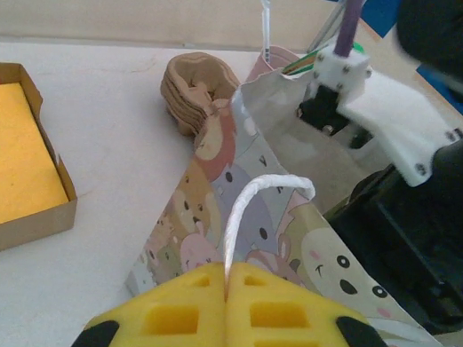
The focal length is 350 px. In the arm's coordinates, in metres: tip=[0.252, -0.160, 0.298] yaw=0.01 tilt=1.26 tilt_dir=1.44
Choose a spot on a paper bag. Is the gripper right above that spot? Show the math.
Paper bag: at (255, 137)
Spot straight below the gripper: below the image
Error right in the image ≈ 0.019 m
Error up in the image ≈ 0.076 m
Image right, in the arm's axes = (cos(yaw), sin(yaw)) = (cos(0.01), sin(0.01)) = (1.000, 0.010)
Image up, in the arm's axes = (-sin(yaw), cos(yaw)) = (-0.010, 1.000)
Move = error right * image right + error up * image up = 0.019 * (1.000, 0.010) + 0.076 * (-0.010, 1.000) = (0.018, 0.076) m
Target = tip + move = (0.252, -0.160) + (0.018, 0.076) = (0.270, -0.084) m
Distance to move = sqrt(0.018^2 + 0.076^2) = 0.078 m
Lined up (within 0.02 m)? 0.078 >= 0.02, so no
